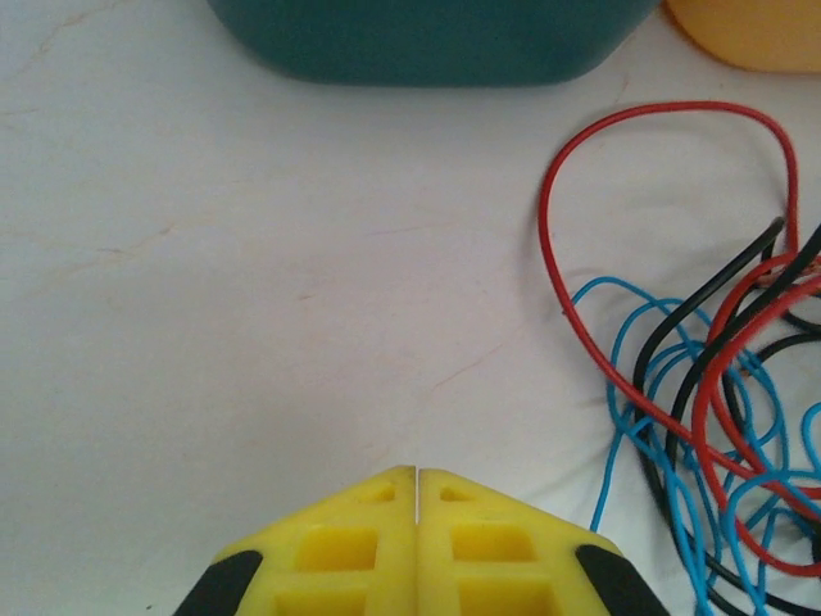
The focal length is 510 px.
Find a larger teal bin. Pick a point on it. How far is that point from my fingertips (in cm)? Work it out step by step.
Where the fingertips would meet: pixel (419, 495), depth ≈ 9.4 cm
Larger teal bin: pixel (335, 41), depth ≈ 13.2 cm
Ahead = object depth - fingertip depth = 13.2 - 9.4 = 3.8 cm
Right of the fingertips ≈ -2.1 cm
Down from the fingertips ≈ -10.5 cm
Total distance = √(ahead² + right² + down²) = √(3.8² + (-2.1)² + (-10.5)²) = 11.4 cm
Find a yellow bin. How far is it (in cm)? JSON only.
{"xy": [757, 35], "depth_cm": 17.8}
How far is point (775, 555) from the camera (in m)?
0.153
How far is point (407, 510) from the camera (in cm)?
7.4
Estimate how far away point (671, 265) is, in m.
0.170
